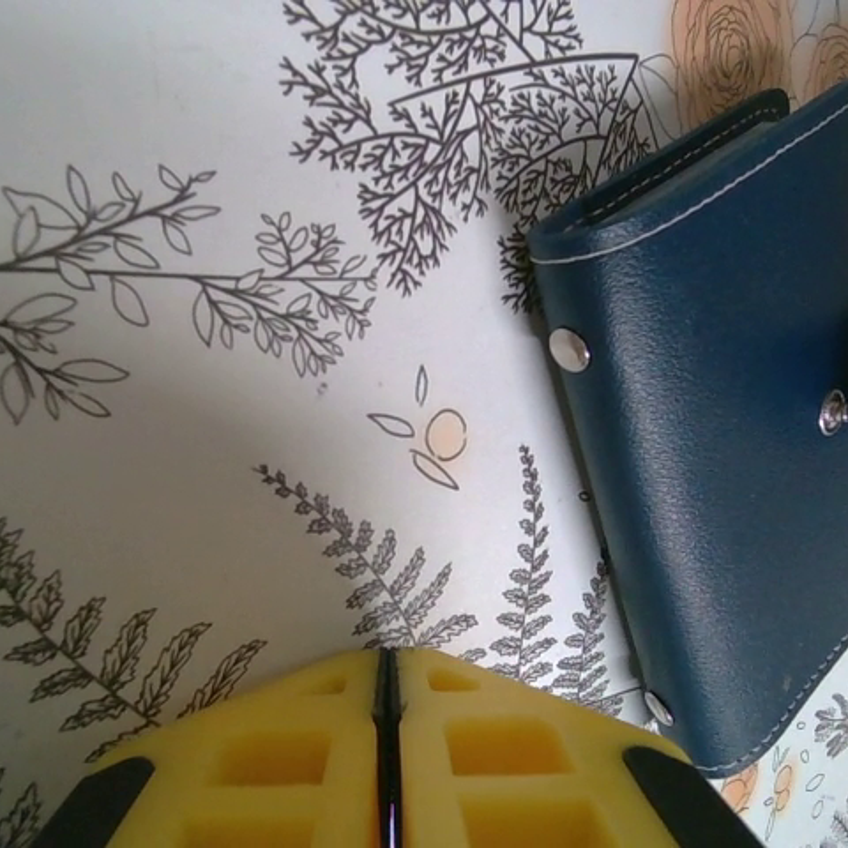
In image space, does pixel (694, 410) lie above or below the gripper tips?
Above.
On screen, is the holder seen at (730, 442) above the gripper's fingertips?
Yes.
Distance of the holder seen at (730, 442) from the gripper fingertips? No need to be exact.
6 cm.
